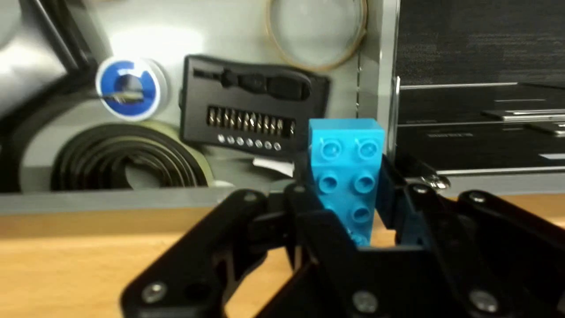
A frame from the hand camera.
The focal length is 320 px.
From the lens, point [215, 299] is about 84 mm away.
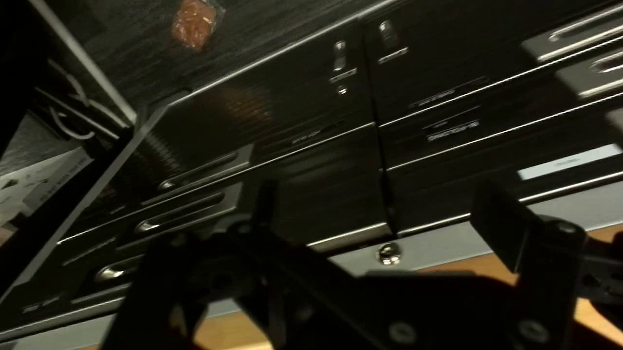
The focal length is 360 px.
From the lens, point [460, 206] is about 292 mm away.
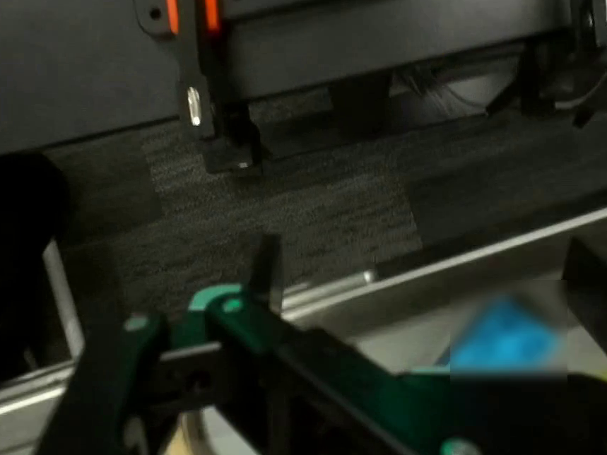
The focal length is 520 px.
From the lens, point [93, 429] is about 80 mm away.
